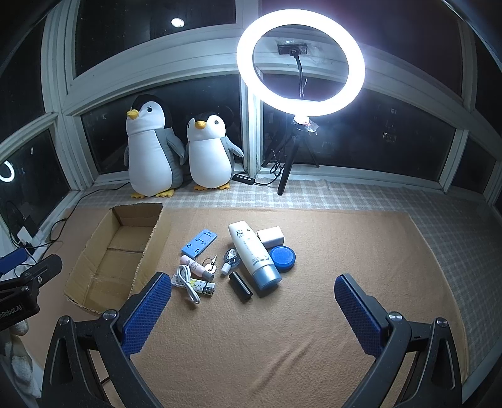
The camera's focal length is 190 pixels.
With pixel x increasing to the right, is the box at column 117, row 261's x-coordinate minus the image centre's x negative or positive?
negative
If x were measured leftward from the right edge, which of the box at column 117, row 261 and the image centre would have the higher x, the centre or the object?
the object
